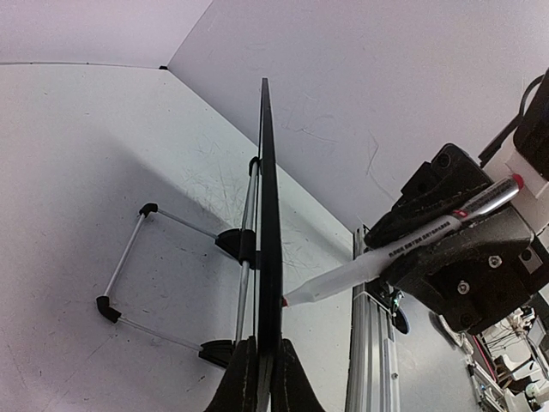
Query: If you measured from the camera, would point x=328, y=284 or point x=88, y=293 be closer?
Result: Point x=328, y=284.
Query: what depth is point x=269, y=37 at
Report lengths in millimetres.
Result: 705 millimeters.
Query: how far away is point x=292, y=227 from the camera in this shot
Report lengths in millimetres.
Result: 563 millimeters.
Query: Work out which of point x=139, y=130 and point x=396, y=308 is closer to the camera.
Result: Point x=139, y=130.
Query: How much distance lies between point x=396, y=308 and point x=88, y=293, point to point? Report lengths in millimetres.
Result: 586 millimeters.
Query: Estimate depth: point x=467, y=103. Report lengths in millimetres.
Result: 614 millimeters.
